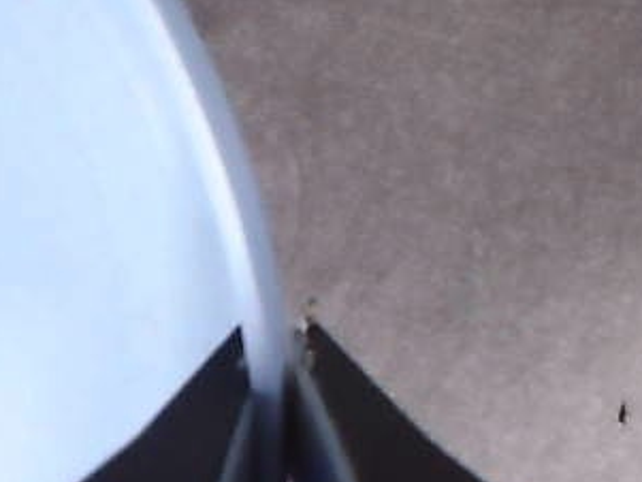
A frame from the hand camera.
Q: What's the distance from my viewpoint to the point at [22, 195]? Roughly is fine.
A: Estimated at 16 cm.
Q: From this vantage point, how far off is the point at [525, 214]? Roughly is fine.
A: It's 30 cm away.
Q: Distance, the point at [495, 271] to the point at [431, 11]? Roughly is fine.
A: I'd say 9 cm.
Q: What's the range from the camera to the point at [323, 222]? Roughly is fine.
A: Somewhere near 32 cm.
